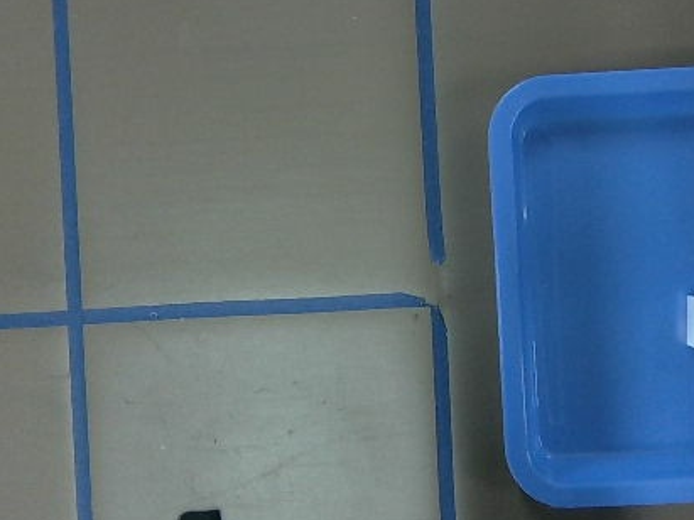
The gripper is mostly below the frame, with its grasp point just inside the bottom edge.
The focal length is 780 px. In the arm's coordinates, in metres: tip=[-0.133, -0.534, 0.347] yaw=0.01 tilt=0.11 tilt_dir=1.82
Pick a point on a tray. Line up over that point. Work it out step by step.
Tray: at (650, 189)
Where the gripper would land: (440, 325)
Error right in the image ~ 0.137 m
Error up in the image ~ 0.088 m
Image right, in the arm's axes = (cos(yaw), sin(yaw)) = (cos(0.01), sin(0.01)) = (1.000, 0.010)
Image up, in the arm's axes = (-sin(yaw), cos(yaw)) = (-0.010, 1.000)
Move = error right * image right + error up * image up = 0.137 * (1.000, 0.010) + 0.088 * (-0.010, 1.000) = (0.136, 0.089) m
New position = tip + move = (-0.133, -0.534) + (0.136, 0.089) = (0.003, -0.445) m
Length of the move = sqrt(0.136**2 + 0.089**2) = 0.163 m
Lined up to begin with (within 0.02 m)? 0.163 >= 0.02, so no
